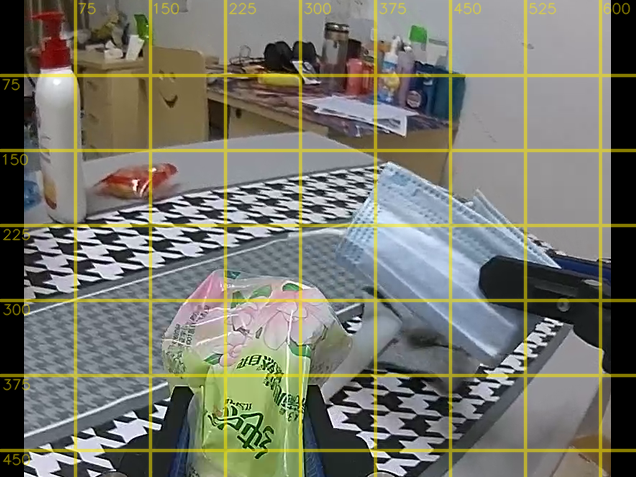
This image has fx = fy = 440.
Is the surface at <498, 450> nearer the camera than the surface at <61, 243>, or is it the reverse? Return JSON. {"estimate": "surface at <498, 450>"}
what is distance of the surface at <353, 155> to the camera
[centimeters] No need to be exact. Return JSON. {"estimate_cm": 68}
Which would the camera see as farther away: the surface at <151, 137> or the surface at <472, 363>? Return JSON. {"estimate": "surface at <151, 137>"}
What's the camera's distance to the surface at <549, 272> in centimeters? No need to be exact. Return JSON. {"estimate_cm": 15}
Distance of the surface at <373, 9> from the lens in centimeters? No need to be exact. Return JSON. {"estimate_cm": 133}
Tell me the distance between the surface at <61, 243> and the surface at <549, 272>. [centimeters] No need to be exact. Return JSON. {"estimate_cm": 36}
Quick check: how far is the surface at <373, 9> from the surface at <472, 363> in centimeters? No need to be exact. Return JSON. {"estimate_cm": 136}
